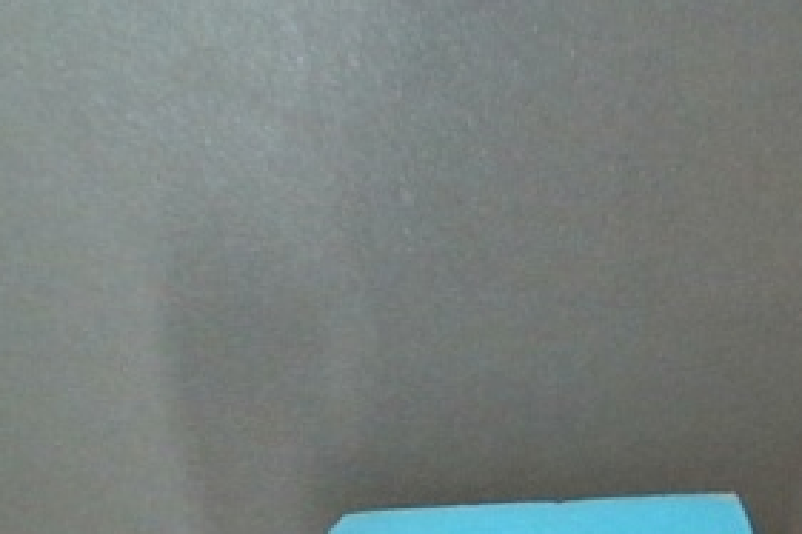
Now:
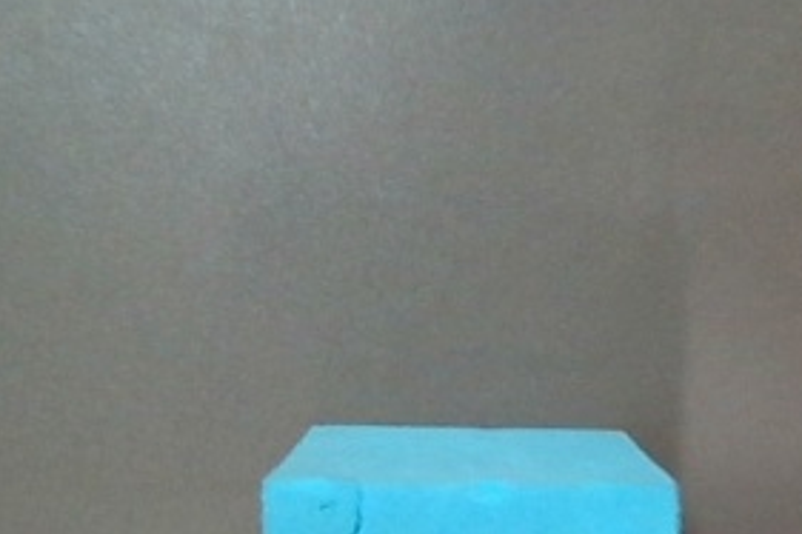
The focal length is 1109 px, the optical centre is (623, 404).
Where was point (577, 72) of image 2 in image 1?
[714, 147]
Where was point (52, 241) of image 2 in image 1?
[112, 363]
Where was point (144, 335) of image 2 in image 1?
[218, 467]
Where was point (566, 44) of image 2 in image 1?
[700, 114]
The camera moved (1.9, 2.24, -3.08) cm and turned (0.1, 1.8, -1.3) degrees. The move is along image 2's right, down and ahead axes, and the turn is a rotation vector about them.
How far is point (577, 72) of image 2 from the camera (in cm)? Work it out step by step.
In image 1: (714, 147)
Lens distortion: small
Corrected for the turn = (714, 147) rotated by (-0.1, -1.8, 1.3) degrees = (685, 151)
Disparity in x = 685 − 577 = 108 px
Pixels from centre = 685 − 623 = 62 px
Depth = (focal length × move right − pixels from centre × move ahead) ÷ disparity = (1109 × 1.9 − 62 × (-3.08)) ÷ 108 = (2107.1 − (-190.96)) ÷ 108 = 2298.06 ÷ 108 = 21.3 cm
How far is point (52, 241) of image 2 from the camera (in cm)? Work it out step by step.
In image 1: (112, 363)
Lens distortion: small
Corrected for the turn = (112, 363) rotated by (-0.1, -1.8, 1.3) degrees = (70, 352)
Disparity in y = 352 − 241 = 111 px
Pixels from centre = 352 − 404 = -52 px
Depth = (focal length × move down − pixels from centre × move ahead) ÷ disparity = (1109 × 2.24 − (-52) × (-3.08)) ÷ 111 = (2484.16 − 160.16) ÷ 111 = 2324 ÷ 111 = 20.9 cm
